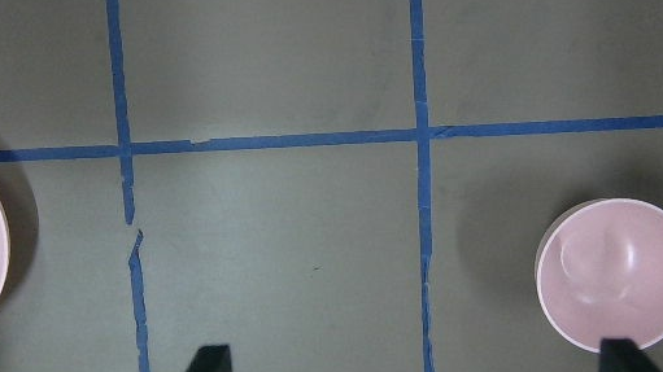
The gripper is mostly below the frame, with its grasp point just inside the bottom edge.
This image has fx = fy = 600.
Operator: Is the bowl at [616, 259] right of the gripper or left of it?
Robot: Right.
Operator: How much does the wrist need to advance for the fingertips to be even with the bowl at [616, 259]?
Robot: 0.329 metres.
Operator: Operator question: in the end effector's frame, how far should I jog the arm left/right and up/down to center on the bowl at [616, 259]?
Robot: 0.190 metres right, 0.076 metres down.
